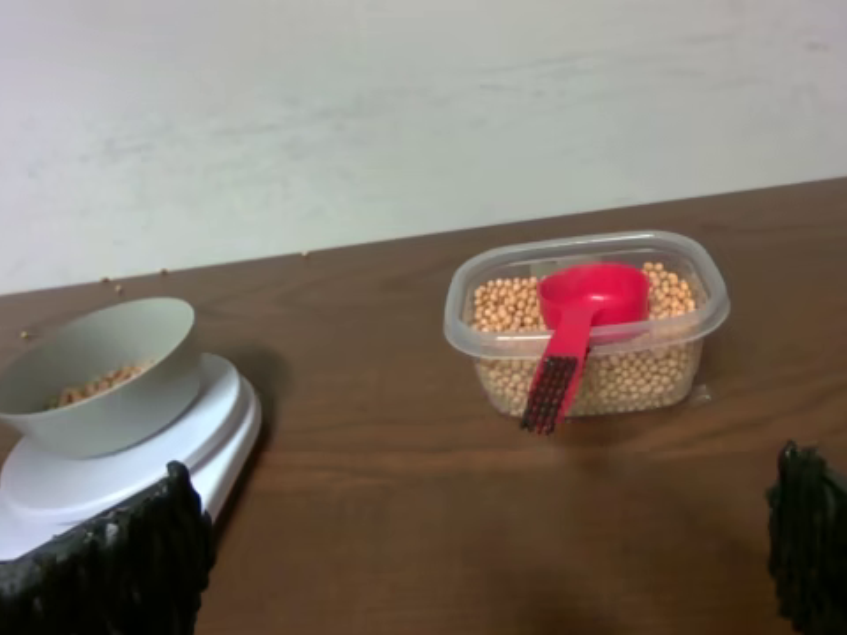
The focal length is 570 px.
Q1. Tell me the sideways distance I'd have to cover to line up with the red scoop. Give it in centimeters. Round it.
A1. right 8

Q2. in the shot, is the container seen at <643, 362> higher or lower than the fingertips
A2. higher

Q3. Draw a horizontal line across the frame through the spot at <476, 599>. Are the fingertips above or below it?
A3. above

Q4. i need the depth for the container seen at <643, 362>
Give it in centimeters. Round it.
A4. 31

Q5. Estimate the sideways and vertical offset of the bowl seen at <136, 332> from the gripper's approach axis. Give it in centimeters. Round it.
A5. left 24, then down 11

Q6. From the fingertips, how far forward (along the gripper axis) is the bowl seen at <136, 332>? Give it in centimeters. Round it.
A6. 28

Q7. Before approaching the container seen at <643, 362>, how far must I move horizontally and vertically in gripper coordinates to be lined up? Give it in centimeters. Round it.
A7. right 9, then down 8

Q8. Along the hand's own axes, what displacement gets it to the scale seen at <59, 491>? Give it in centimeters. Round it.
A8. left 23, then down 15, then forward 17

